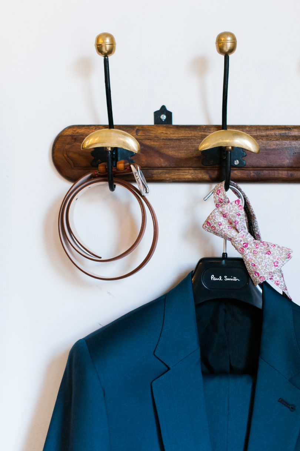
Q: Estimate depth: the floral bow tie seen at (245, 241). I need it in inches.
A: 29.7 inches
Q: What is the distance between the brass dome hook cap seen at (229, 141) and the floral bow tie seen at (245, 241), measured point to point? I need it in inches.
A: 5.1 inches
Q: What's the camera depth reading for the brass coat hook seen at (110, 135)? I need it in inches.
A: 28.6 inches
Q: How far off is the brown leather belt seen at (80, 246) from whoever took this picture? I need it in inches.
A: 31.8 inches
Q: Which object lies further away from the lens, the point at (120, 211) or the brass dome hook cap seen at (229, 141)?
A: the point at (120, 211)
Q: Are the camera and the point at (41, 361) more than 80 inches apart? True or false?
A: false
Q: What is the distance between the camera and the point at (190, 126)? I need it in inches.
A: 32.0 inches
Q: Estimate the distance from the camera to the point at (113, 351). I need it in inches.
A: 29.5 inches
